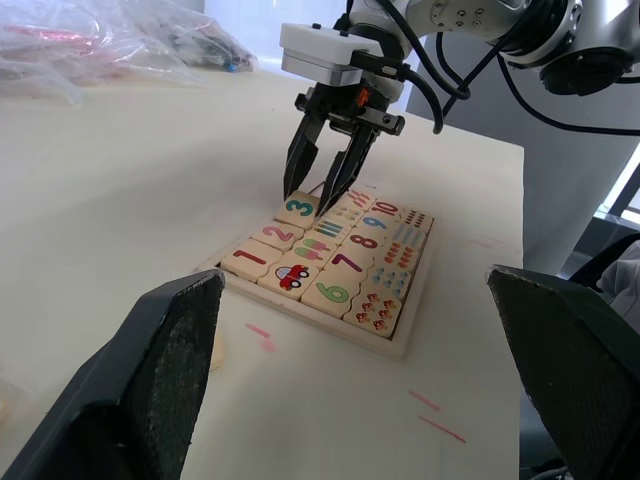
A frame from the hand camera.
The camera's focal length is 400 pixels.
**Point (194, 228) and point (271, 333): which of them is farther from the lens? Tell me briefly.**
I think point (194, 228).

**Work out whether point (403, 221) or point (303, 413) is the more distant one. Tell me briefly.**
I think point (403, 221).

**From this vantage point, how far off is point (160, 387), in centimetres? Tell me briefly.**
6.4 centimeters from the camera.

**Point (171, 14) is how far from the camera, in centimetres? Tell me briefly.**
Maybe 73.4 centimeters.

**How far away from the viewer does point (84, 16) sit, in centimetres? Tell me briefly.**
52.4 centimeters from the camera.

